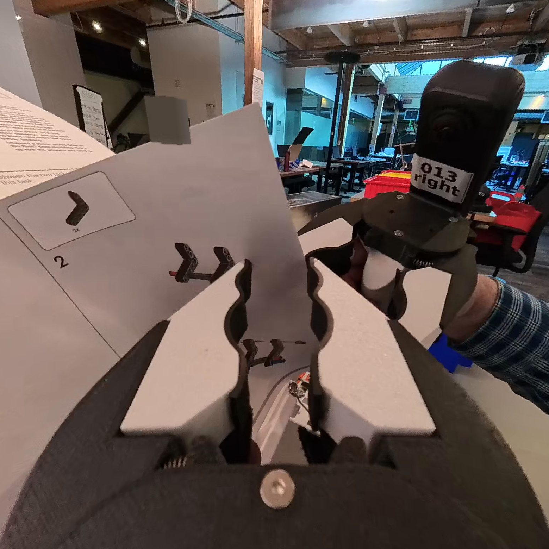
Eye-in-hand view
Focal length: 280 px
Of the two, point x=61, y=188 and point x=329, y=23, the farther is point x=329, y=23.
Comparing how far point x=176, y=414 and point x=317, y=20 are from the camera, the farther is point x=317, y=20.
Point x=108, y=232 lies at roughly 14 centimeters from the camera.
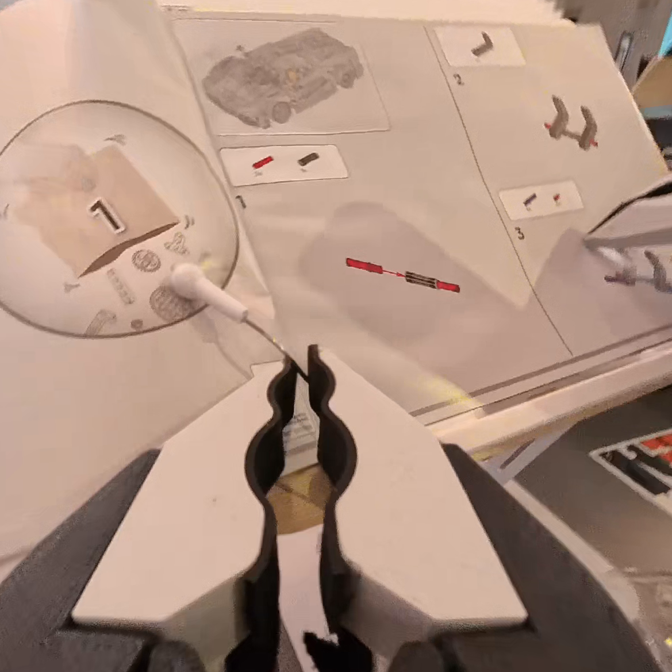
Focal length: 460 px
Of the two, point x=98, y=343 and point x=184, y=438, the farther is point x=98, y=343.
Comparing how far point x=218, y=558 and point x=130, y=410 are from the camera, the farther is point x=130, y=410.
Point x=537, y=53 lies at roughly 29 centimeters from the camera.
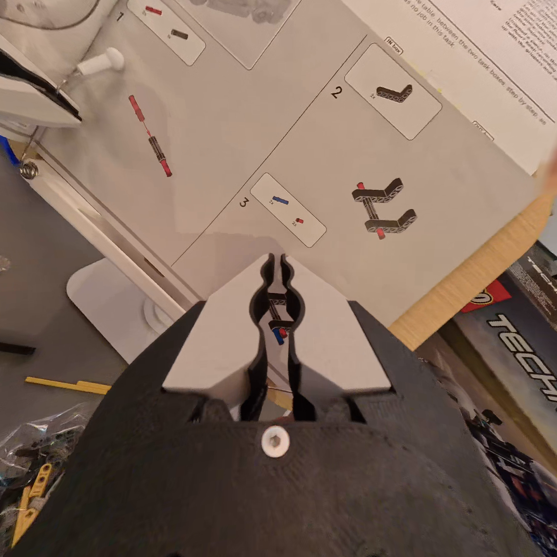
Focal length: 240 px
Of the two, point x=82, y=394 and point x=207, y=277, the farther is point x=82, y=394.
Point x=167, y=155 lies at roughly 15 centimeters from the camera.
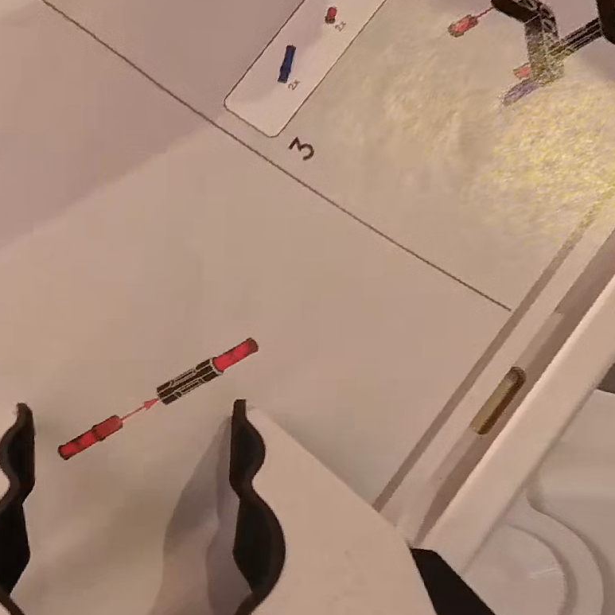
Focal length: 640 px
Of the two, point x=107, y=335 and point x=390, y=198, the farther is point x=390, y=198.
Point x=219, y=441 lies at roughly 15 centimeters from the camera.
